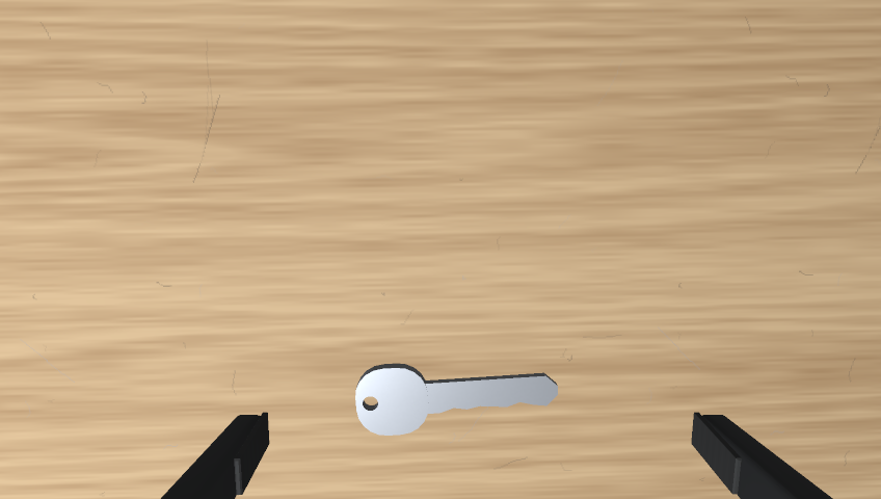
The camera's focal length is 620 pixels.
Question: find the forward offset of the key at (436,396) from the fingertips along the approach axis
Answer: 2.5 cm

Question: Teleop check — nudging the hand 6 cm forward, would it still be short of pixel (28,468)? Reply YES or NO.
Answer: NO

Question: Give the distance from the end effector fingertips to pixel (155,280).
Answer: 8.8 cm

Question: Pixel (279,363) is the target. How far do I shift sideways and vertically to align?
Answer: left by 5.0 cm, up by 0.4 cm

